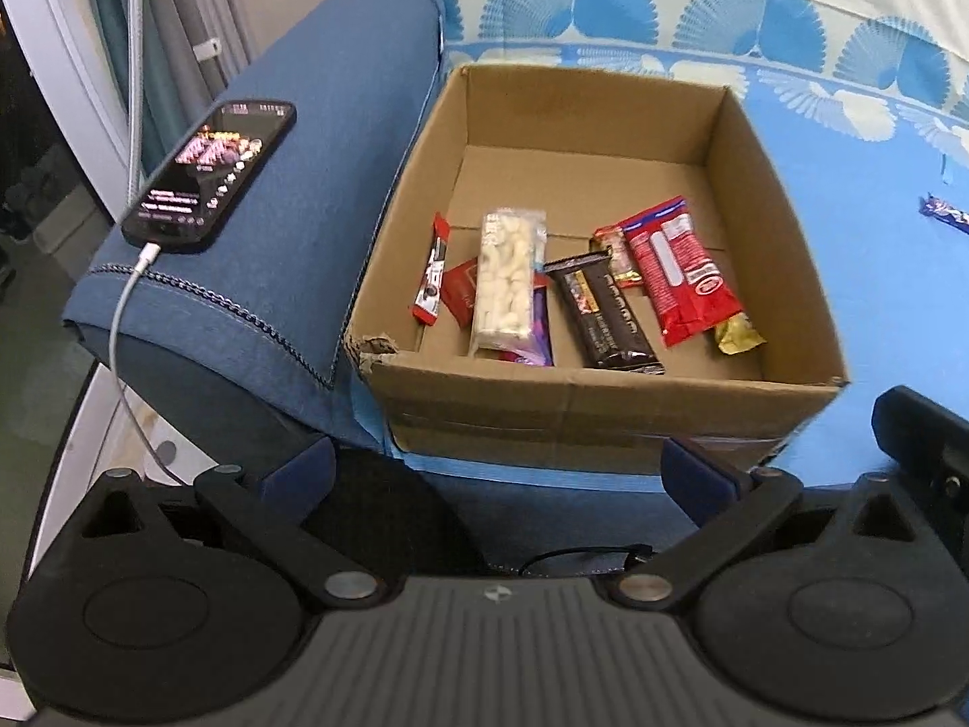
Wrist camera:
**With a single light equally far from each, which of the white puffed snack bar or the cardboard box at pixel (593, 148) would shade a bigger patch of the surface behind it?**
the cardboard box

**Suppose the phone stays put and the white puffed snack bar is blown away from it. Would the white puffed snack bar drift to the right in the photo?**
yes

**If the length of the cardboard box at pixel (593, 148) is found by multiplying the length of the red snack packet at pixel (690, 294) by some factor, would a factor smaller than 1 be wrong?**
yes

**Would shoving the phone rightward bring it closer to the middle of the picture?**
yes

